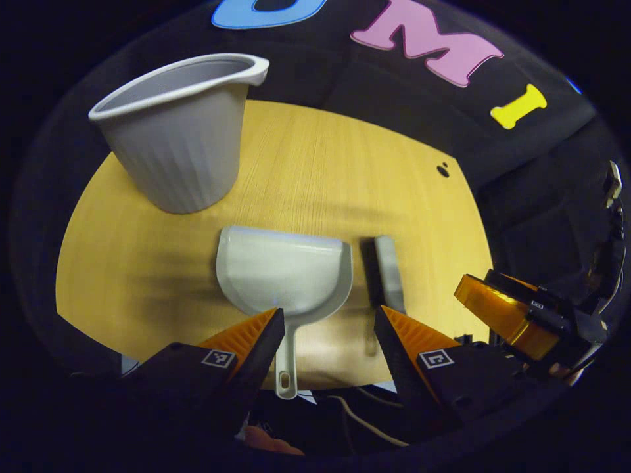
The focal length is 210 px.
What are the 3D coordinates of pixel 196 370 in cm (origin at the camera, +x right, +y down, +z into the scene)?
(-5.1, 6.2, 6.0)

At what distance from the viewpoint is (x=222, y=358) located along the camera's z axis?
7.1 cm

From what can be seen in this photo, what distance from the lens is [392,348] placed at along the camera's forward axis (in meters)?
0.098

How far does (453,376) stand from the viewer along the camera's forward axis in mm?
50

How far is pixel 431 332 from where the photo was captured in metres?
0.093

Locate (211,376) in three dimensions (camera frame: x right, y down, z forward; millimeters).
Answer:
(-42, 62, 58)

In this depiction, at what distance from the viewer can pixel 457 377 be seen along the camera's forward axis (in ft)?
0.161

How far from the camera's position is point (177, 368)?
5.7cm

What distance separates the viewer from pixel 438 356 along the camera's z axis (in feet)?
0.216

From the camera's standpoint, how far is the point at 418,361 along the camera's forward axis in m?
0.068
